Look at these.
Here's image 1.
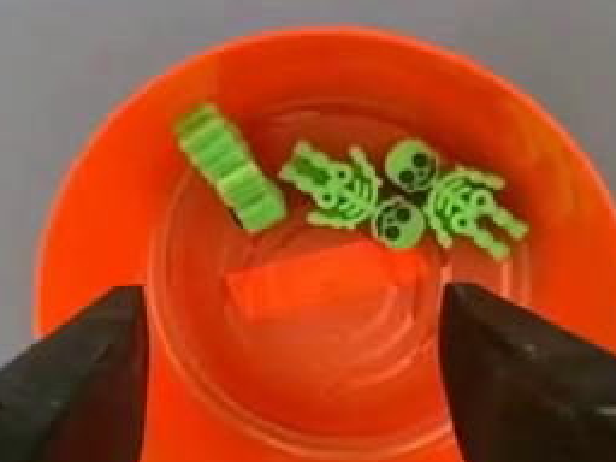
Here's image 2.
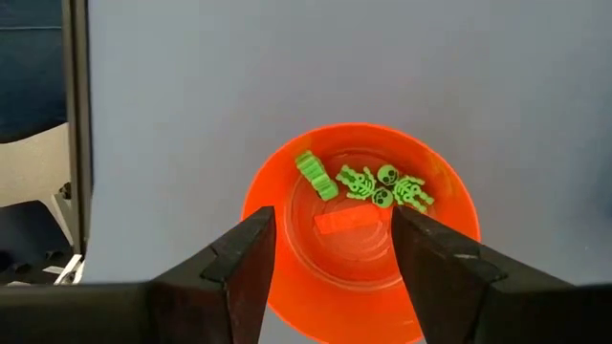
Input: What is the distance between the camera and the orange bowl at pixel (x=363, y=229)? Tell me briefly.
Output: Maybe 19.5 centimetres.
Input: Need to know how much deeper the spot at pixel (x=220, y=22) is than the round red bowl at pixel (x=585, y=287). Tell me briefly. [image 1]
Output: It's 2.5 centimetres deeper.
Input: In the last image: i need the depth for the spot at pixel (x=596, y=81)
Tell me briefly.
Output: 15.9 centimetres from the camera.
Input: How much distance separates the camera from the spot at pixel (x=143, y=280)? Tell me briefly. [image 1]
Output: Its depth is about 19.3 centimetres.
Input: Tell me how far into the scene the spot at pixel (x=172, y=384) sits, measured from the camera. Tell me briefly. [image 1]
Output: 19.7 centimetres from the camera.
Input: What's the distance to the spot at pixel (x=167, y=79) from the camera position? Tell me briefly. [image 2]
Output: 21.5 centimetres or so.
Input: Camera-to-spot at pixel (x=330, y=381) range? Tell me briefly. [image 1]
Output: About 20.1 centimetres from the camera.
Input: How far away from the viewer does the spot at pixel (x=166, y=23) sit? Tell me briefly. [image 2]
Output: Approximately 21.0 centimetres.
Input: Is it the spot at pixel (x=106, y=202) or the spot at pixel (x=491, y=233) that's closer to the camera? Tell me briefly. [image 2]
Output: I'd say the spot at pixel (x=491, y=233).
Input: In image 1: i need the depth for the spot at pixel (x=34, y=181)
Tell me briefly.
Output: Depth: 19.9 centimetres.
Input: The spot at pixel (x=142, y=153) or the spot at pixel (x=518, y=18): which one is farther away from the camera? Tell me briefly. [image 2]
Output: My answer is the spot at pixel (x=142, y=153).
